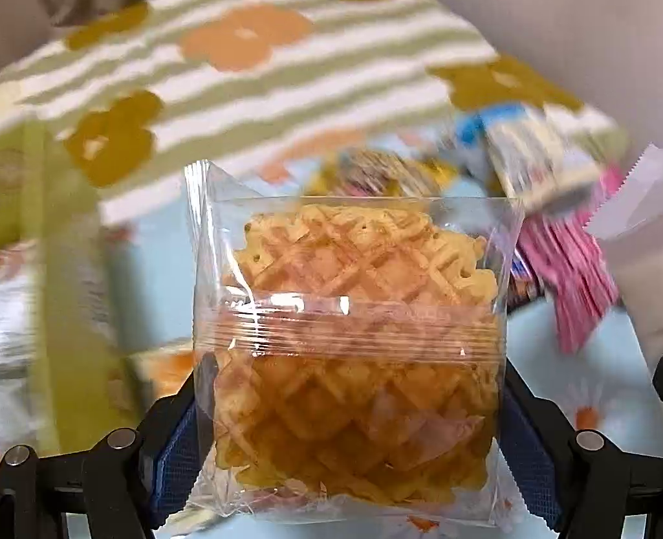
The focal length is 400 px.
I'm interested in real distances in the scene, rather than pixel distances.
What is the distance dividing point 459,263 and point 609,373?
25.7cm

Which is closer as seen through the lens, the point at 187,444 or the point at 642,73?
the point at 187,444

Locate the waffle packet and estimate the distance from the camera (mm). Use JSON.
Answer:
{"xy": [358, 352], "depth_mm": 86}

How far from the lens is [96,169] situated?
0.581m

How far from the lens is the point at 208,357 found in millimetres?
92

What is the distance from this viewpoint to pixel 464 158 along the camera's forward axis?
291 millimetres

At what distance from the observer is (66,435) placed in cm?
13.8

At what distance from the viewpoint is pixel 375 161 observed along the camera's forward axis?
0.902 feet

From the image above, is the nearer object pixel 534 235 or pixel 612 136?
pixel 534 235

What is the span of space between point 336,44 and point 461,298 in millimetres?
790

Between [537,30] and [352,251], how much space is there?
3.230 feet

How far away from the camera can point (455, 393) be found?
3.36 inches

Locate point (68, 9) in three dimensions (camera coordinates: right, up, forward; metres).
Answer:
(-0.831, 0.782, 0.826)

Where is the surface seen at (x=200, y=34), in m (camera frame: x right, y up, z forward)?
(-0.308, 0.530, 0.760)

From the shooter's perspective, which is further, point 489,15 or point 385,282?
point 489,15

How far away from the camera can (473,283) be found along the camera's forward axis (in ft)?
0.295

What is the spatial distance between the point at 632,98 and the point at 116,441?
90.0 cm

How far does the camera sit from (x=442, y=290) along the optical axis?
88 millimetres
